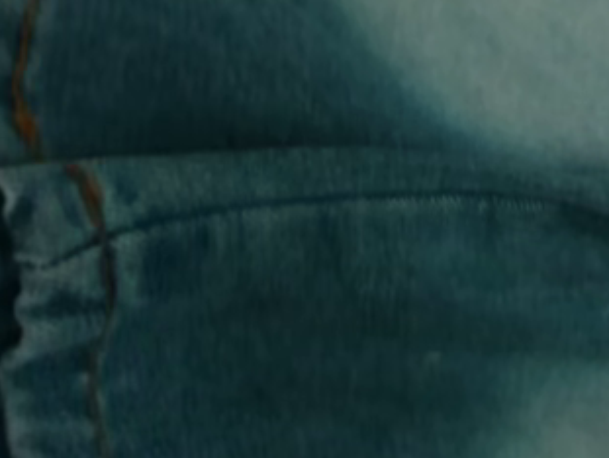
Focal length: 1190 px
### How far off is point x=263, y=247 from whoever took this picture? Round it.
About 20 centimetres.

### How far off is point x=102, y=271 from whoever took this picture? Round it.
About 18 centimetres.

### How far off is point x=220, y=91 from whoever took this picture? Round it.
About 21 centimetres.

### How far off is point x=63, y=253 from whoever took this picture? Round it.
About 17 centimetres.

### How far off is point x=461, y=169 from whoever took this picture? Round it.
About 22 centimetres.

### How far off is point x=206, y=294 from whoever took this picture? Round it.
About 19 centimetres.

